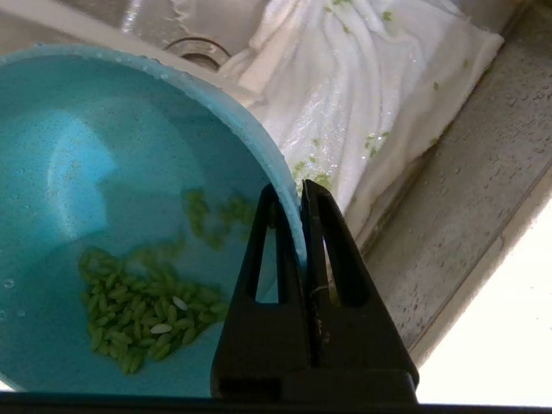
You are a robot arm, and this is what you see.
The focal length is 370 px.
(1) Check: the spot at (487, 72) nearer than 60 cm to camera?
Solution: Yep.
(2) Kindly provide the distance between the spot at (547, 151) and the spot at (340, 114). Answer in a sentence.
Solution: The 3D distance between the spot at (547, 151) and the spot at (340, 114) comes to 18 cm.
(3) How long would a straight line from the spot at (441, 95) to the spot at (487, 72) be? Answer in a sentence.
Solution: The real-world distance between the spot at (441, 95) and the spot at (487, 72) is approximately 5 cm.
(4) Estimate depth: the spot at (459, 30). Answer in a sentence.
Solution: The depth of the spot at (459, 30) is 38 cm.
(5) Is the spot at (317, 52) further away from the camera than the spot at (547, 151)?
Solution: Yep.
(6) I need to know: is the spot at (340, 114) over 53 cm from the camera?
Solution: Nope.
(7) What's the range from the camera to the spot at (441, 95)? Answer in a sentence.
Solution: The spot at (441, 95) is at a depth of 39 cm.
